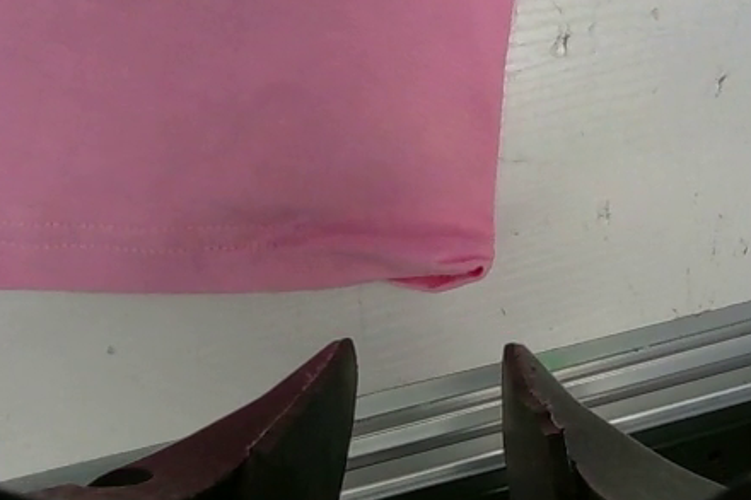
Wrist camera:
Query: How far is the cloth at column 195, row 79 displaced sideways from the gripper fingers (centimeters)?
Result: 5.9 centimetres left.
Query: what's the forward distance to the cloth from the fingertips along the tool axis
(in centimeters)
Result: About 6.4 centimetres.
